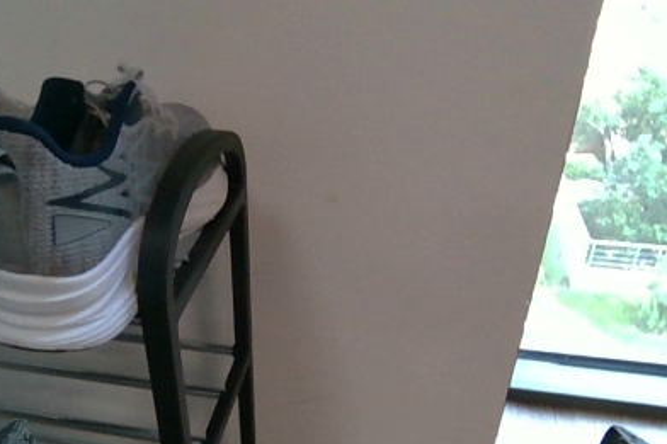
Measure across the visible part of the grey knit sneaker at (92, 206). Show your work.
True size ≈ 13.6 cm
Edge pixels: (76, 82), (110, 337)
Apparent size = √((110 - 76)² + (337 - 82)²) = 257 px
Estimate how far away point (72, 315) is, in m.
0.352
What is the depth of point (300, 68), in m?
0.519
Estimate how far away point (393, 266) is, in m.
0.596
